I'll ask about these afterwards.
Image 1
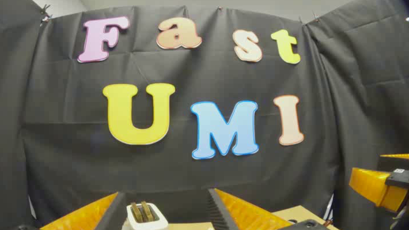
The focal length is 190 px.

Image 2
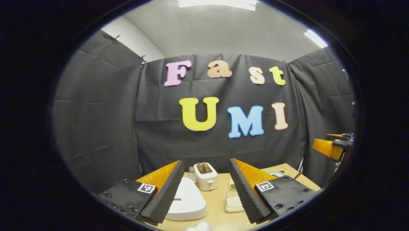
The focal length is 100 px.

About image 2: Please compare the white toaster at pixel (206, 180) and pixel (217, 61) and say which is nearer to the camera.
The white toaster at pixel (206, 180).
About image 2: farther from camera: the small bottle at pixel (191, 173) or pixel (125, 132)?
Pixel (125, 132).
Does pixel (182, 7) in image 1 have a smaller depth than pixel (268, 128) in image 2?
No.
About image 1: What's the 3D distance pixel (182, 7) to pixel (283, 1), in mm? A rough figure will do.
1977 mm.
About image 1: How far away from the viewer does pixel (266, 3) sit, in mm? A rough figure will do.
2139 mm.
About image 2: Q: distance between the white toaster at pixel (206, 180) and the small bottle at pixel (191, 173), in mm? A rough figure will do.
112 mm.
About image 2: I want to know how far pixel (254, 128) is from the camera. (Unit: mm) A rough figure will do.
880 mm.
